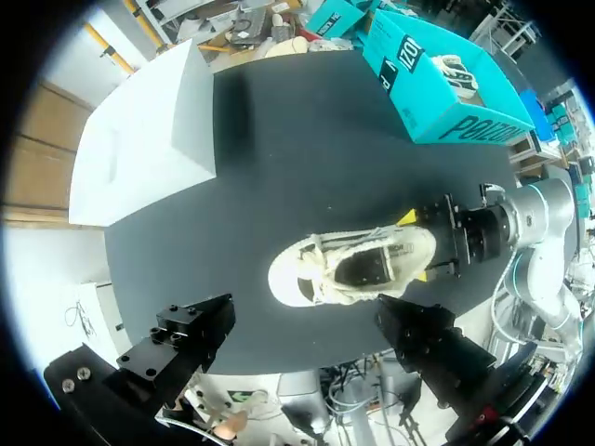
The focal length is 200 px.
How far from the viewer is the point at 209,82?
0.35 metres

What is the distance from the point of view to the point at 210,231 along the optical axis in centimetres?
33.0

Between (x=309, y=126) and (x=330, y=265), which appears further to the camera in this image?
(x=309, y=126)

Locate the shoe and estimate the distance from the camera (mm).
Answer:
(354, 266), 259 mm

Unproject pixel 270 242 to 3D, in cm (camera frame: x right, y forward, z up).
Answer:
(-4.6, 32.3, -3.5)

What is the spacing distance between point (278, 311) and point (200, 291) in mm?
151

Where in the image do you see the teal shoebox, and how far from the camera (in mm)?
[445, 102], 185 mm

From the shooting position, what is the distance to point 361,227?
31.9cm

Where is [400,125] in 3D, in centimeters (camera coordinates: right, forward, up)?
(21.3, 33.6, 20.0)

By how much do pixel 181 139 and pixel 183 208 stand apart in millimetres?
154

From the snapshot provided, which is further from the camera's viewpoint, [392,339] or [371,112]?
[371,112]

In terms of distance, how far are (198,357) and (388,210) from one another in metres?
0.34

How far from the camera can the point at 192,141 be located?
0.854ft

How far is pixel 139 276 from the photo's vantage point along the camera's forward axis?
32.6 cm

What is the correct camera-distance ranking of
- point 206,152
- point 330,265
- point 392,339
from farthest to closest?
point 206,152 > point 330,265 > point 392,339

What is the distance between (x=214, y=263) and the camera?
1.059 feet

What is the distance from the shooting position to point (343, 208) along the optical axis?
324 millimetres

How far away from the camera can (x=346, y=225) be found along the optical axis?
321 millimetres

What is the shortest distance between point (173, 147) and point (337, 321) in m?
0.36
